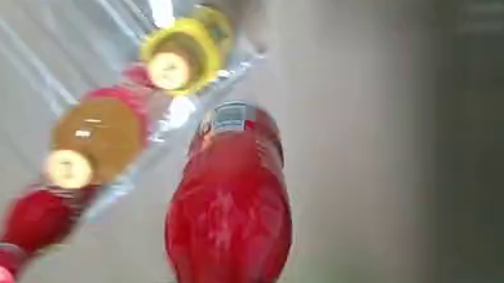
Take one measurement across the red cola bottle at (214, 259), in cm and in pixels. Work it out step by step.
True size ≈ 3.8 cm
Edges: (171, 259), (286, 259)
Size in pixels = 286 - 171 = 115 px
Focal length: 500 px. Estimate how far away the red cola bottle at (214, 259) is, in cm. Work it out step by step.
Distance from the camera = focal length × true size / size in pixels = 500 × 3.8 / 115 = 16.5 cm
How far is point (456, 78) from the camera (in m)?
0.593
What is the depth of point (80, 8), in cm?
58.5
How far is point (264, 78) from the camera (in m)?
0.605
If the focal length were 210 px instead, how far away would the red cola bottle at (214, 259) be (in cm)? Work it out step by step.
Distance from the camera = focal length × true size / size in pixels = 210 × 3.8 / 115 = 6.9 cm
